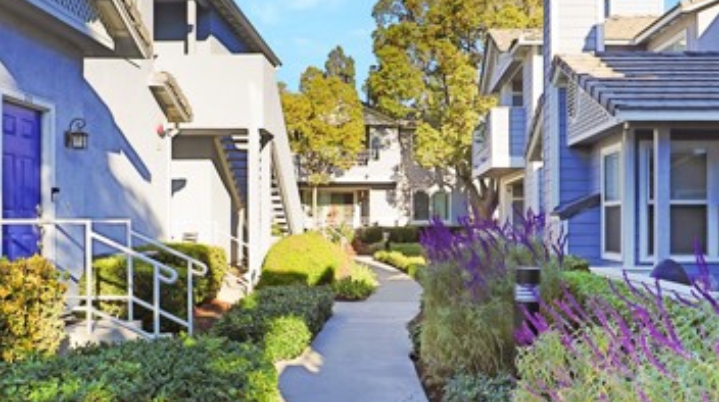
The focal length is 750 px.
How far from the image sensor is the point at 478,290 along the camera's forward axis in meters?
6.86

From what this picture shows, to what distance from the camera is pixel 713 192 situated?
10252mm

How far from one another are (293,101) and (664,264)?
82.0ft

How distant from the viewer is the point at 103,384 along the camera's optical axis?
4.99 meters

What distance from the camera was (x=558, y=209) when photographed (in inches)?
533

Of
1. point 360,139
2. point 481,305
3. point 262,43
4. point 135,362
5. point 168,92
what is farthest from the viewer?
point 360,139

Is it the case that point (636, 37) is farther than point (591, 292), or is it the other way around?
point (636, 37)

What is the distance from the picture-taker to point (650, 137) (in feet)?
35.2

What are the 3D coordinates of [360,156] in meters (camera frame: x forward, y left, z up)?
(33.56, -0.08, 1.97)

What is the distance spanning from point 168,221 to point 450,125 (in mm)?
17879

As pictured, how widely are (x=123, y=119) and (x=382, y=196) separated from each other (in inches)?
916

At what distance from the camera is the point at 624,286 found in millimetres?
5949

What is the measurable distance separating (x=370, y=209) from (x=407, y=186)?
198 centimetres

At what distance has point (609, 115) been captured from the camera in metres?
10.0

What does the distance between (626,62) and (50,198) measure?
836 centimetres

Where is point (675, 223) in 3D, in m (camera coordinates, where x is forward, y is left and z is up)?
(10.38, -4.43, -0.32)

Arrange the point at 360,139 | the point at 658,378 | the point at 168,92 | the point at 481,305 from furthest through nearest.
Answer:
the point at 360,139, the point at 168,92, the point at 481,305, the point at 658,378

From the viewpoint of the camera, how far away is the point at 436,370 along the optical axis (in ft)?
22.9

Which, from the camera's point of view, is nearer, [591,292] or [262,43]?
[591,292]

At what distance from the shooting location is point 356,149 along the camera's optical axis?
31.8 meters

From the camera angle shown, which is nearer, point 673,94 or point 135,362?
point 135,362

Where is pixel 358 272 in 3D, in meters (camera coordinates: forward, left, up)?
(16.80, 0.01, -1.61)

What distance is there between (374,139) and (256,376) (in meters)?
29.4
